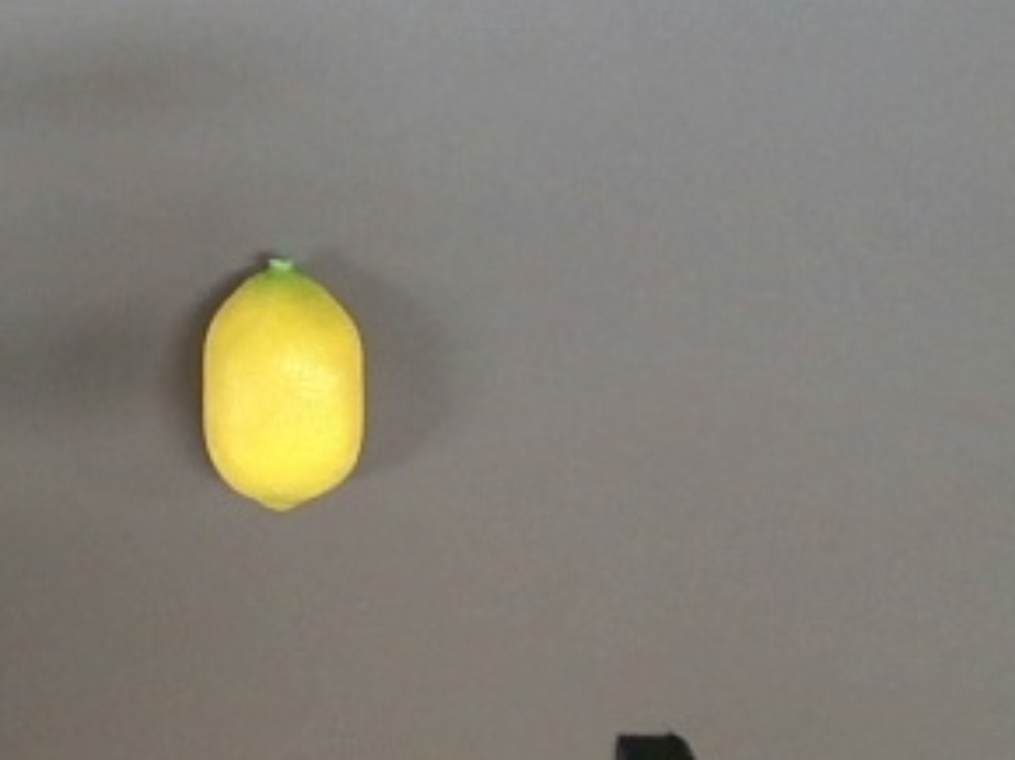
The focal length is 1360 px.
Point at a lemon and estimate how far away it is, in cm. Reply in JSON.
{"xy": [281, 362], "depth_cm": 47.6}
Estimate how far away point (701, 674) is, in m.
0.568
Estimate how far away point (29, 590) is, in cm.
55.8
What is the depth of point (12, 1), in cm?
49.8
